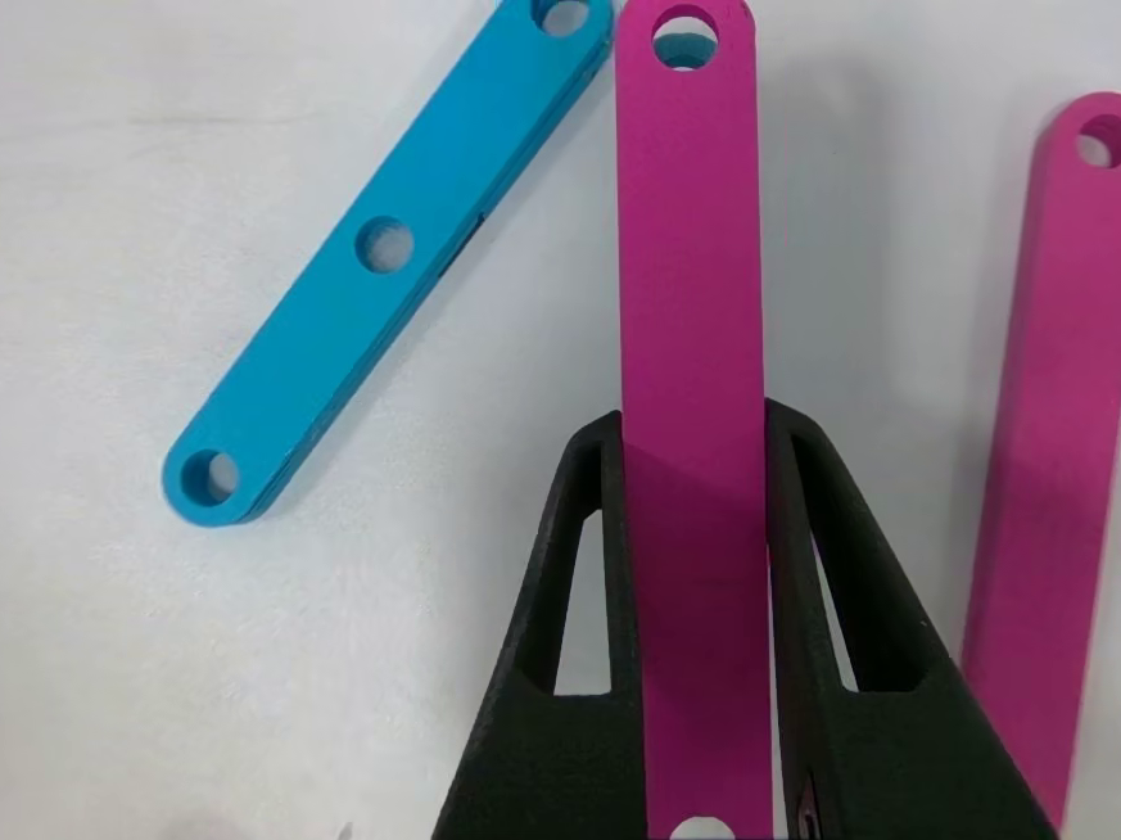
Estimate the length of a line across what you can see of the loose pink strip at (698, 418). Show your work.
Actual span ≈ 2.0 cm
Edges: (621, 421), (764, 417)
Span in pixels = √((764 − 621)² + (421 − 417)²) = 143 px
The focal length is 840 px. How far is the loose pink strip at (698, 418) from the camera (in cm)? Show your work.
Distance = focal length × actual span ÷ span in pixels = 840 × 2.0 ÷ 143 = 11.7 cm
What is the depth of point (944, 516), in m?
0.145
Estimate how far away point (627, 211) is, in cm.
11.9
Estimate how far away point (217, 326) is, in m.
0.153
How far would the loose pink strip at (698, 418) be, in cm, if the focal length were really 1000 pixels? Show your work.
Distance = focal length × actual span ÷ span in pixels = 1000 × 2.0 ÷ 143 = 14.0 cm
